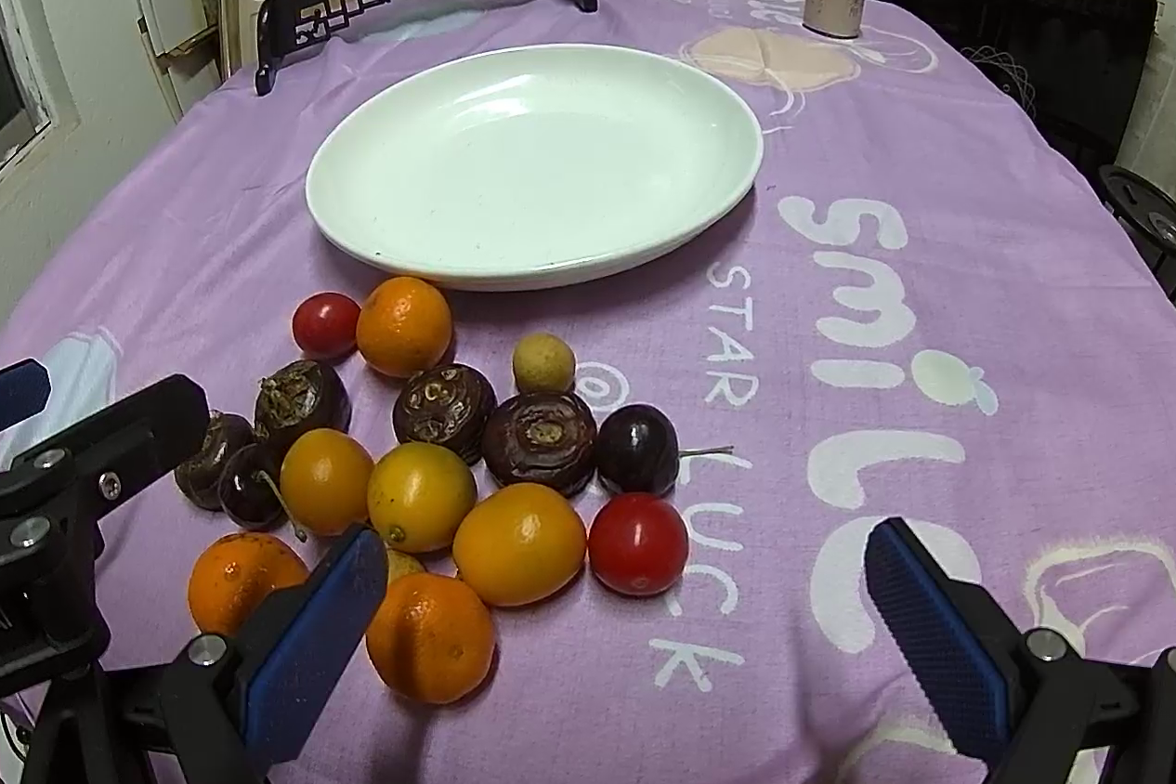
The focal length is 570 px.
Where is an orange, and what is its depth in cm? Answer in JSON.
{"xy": [522, 542], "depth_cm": 15.3}
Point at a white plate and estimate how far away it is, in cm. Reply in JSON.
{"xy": [532, 165], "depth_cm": 31.4}
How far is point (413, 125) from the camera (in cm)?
33.9
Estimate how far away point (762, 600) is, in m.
0.167
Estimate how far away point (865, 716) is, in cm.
13.7
